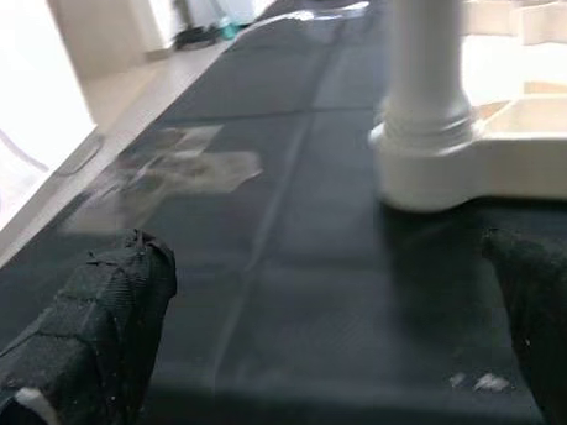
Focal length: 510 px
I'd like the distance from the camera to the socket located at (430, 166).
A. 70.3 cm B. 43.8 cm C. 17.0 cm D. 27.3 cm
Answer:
D. 27.3 cm
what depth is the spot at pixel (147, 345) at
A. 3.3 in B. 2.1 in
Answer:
A. 3.3 in
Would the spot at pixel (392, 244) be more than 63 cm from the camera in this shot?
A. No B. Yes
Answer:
A. No
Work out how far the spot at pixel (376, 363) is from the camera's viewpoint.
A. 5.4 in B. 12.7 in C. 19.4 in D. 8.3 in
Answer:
D. 8.3 in
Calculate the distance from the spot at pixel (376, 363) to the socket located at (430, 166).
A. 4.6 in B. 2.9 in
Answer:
A. 4.6 in
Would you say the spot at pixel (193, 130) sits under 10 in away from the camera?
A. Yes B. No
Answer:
B. No
